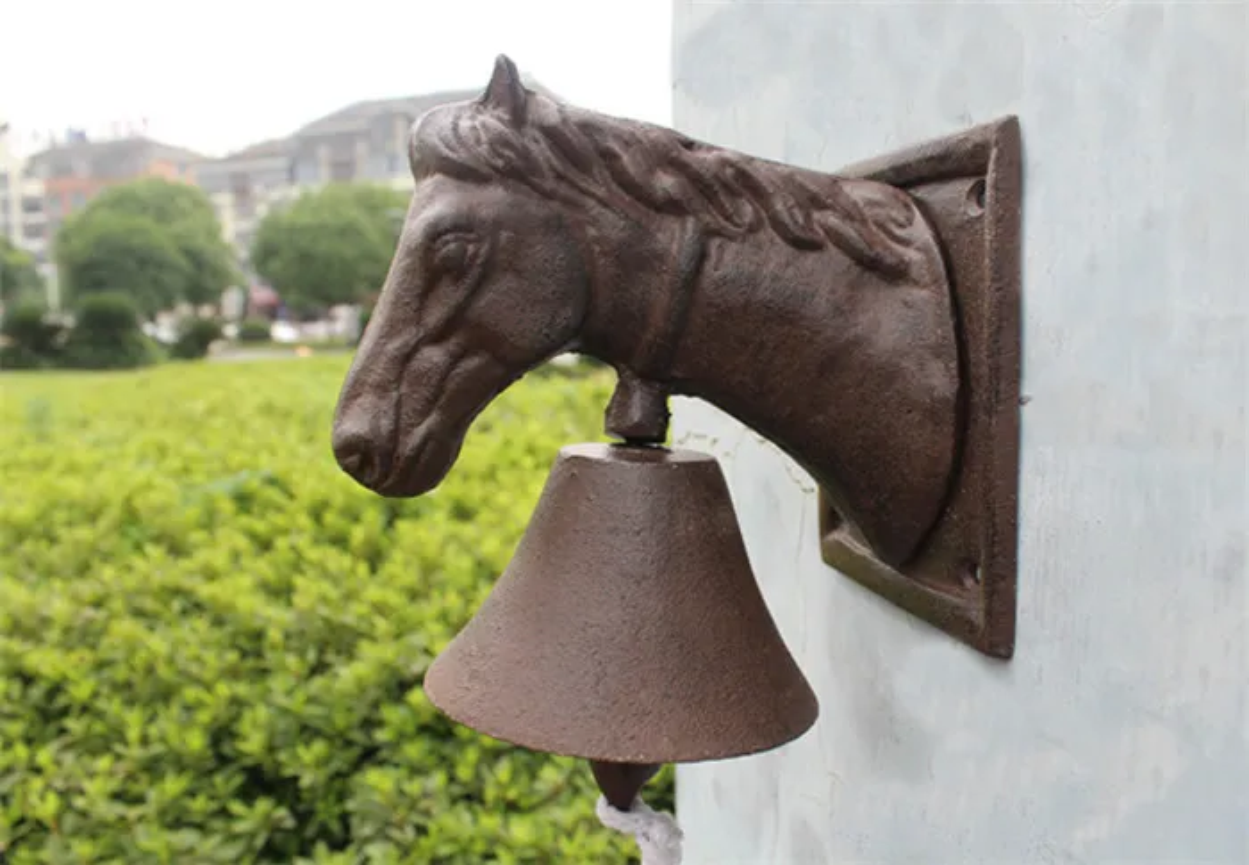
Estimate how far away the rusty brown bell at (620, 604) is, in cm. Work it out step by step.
Edges: (515, 550), (810, 728)
Physical span: about 24.7 cm
Span in pixels = sqrt((810 - 515)^2 + (728 - 550)^2) = 345 px
Focal length: about 1060 px
Depth = focal length * physical span / span in pixels = 1060 * 24.7 / 345 = 75.9 cm
